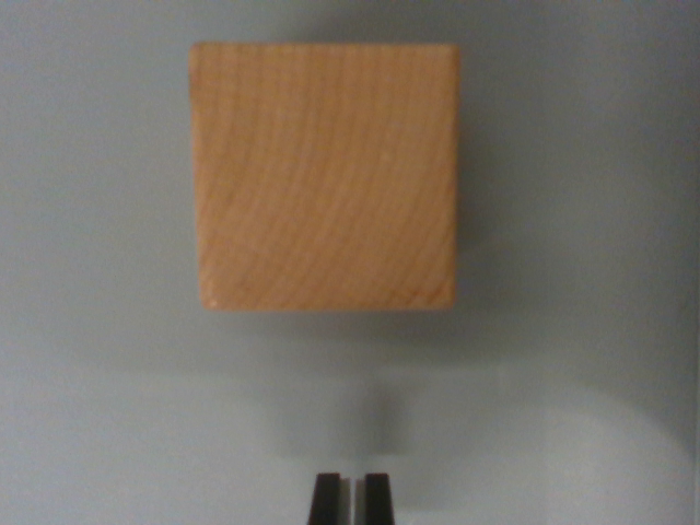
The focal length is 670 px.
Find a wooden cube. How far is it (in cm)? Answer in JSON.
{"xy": [324, 144], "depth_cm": 10.9}
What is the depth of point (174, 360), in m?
0.157
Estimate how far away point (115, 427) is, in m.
0.159
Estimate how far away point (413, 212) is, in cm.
11.1
